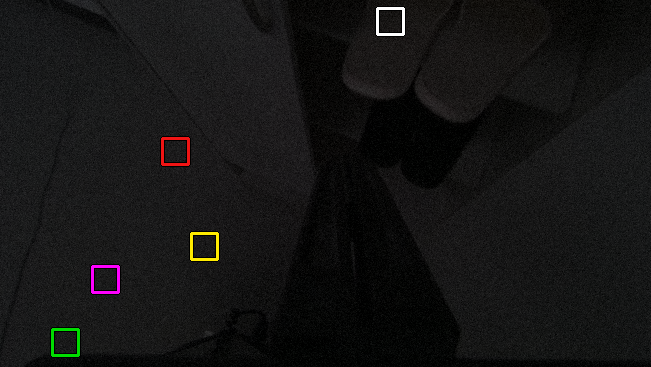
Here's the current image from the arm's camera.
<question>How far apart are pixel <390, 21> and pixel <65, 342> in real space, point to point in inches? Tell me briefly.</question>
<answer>47.3 in or so.</answer>
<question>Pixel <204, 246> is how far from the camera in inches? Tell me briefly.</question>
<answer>Pixel <204, 246> sits about 39.0 in away.</answer>
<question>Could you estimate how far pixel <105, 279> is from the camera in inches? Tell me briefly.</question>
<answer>It's 39.1 in away.</answer>
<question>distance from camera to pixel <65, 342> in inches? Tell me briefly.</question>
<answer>The camera is 37.8 in from pixel <65, 342>.</answer>
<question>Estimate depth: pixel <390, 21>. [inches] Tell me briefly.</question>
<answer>That's 15.2 in.</answer>
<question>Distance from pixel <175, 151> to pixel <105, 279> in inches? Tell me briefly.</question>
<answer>About 17.3 in.</answer>
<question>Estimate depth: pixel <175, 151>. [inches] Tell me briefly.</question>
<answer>Approximately 42.3 in.</answer>
